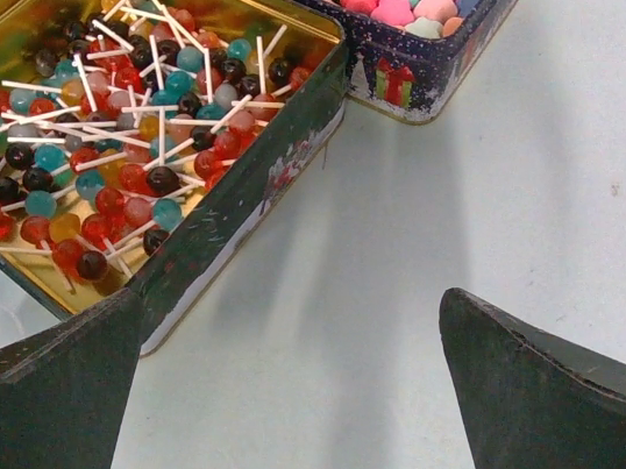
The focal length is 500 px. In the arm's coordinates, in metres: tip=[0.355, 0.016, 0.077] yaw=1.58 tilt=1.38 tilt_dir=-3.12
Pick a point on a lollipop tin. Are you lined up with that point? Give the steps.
Lollipop tin: at (247, 205)
Going straight down, the gripper lands at: (305, 363)
Error right in the image: about -0.021 m
Error up in the image: about 0.063 m
Image right, in the arm's axes = (cos(yaw), sin(yaw)) = (cos(1.58), sin(1.58)) = (-0.009, 1.000)
Image up, in the arm's axes = (-sin(yaw), cos(yaw)) = (-1.000, -0.009)
Move = error right * image right + error up * image up = -0.021 * (-0.009, 1.000) + 0.063 * (-1.000, -0.009) = (-0.063, -0.022) m
Target = tip + move = (0.355, 0.016) + (-0.063, -0.022) = (0.292, -0.006) m
Distance to move = sqrt((-0.063)^2 + (-0.022)^2) = 0.067 m
Lined up (within 0.02 m)? 0.067 >= 0.02, so no
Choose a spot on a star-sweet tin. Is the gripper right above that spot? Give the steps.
Star-sweet tin: at (421, 77)
Going straight down, the gripper lands at: (305, 363)
Error right in the image: about 0.061 m
Error up in the image: about 0.124 m
Image right, in the arm's axes = (cos(yaw), sin(yaw)) = (cos(1.58), sin(1.58)) = (-0.009, 1.000)
Image up, in the arm's axes = (-sin(yaw), cos(yaw)) = (-1.000, -0.009)
Move = error right * image right + error up * image up = 0.061 * (-0.009, 1.000) + 0.124 * (-1.000, -0.009) = (-0.125, 0.060) m
Target = tip + move = (0.355, 0.016) + (-0.125, 0.060) = (0.230, 0.076) m
Distance to move = sqrt((-0.125)^2 + 0.060^2) = 0.139 m
Lined up (within 0.02 m)? 0.139 >= 0.02, so no
